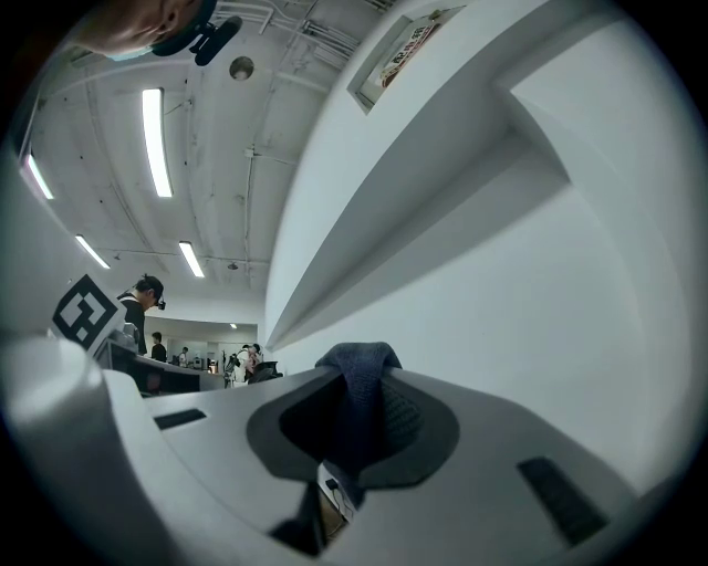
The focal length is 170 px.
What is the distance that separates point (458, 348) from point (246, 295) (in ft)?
14.752

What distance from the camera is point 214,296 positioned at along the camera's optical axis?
3286 mm

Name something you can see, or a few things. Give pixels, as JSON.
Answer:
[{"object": "cloth", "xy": [360, 380]}]

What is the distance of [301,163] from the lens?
115.1 centimetres

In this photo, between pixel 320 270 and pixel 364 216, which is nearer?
pixel 364 216

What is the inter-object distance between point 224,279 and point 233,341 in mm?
3525

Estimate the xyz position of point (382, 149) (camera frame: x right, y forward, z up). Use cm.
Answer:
(4.2, 23.9, 22.5)

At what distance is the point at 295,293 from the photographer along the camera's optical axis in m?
0.736

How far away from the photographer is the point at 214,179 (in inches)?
55.46

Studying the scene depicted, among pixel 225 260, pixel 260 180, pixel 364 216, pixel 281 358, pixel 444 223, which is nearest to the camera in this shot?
pixel 444 223

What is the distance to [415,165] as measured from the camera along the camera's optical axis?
25.8cm

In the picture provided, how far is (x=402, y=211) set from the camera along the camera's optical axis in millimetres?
368

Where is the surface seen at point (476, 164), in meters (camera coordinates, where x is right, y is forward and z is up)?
(0.232, 0.245, 0.231)

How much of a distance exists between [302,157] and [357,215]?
130.8cm

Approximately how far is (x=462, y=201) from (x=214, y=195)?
8.477ft

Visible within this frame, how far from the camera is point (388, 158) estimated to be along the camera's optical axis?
0.244 m

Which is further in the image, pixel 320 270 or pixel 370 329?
pixel 320 270

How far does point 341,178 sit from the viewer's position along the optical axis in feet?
1.238
